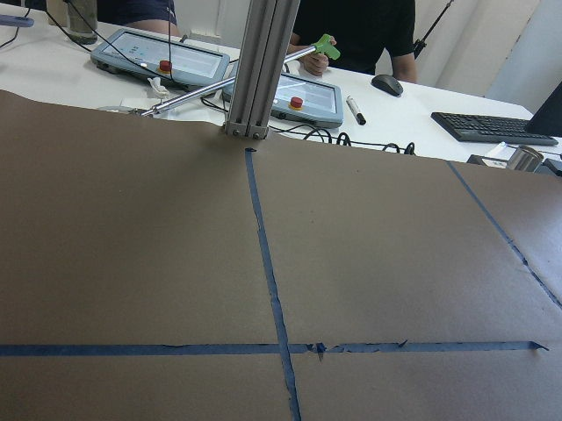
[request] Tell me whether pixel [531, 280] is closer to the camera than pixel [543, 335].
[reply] No
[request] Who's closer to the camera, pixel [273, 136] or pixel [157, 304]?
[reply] Pixel [157, 304]
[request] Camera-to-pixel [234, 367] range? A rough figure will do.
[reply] Around 14 in
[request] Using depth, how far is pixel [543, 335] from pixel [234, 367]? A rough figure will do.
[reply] Around 15 in
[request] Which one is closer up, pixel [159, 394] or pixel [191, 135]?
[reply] Pixel [159, 394]
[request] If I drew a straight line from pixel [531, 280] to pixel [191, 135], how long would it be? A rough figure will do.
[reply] Around 21 in
